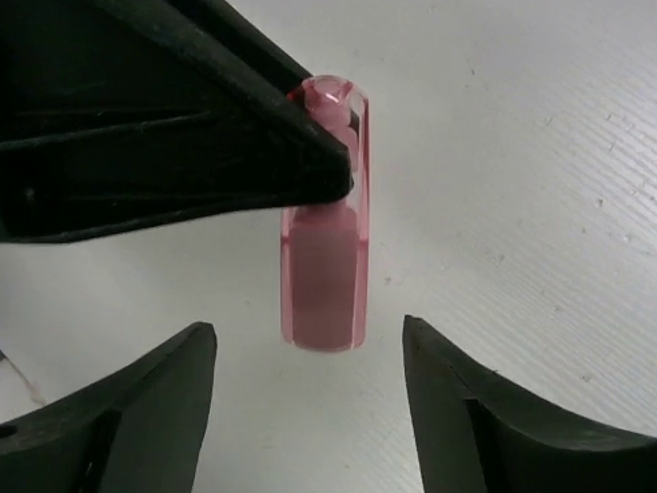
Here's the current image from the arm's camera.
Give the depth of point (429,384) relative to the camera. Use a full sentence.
In camera coordinates, point (429,384) has a depth of 11.0 cm.
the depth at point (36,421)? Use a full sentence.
The estimated depth of point (36,421) from the camera is 7.8 cm.
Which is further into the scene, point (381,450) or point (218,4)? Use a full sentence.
For point (381,450) versus point (218,4), the deeper object is point (381,450).
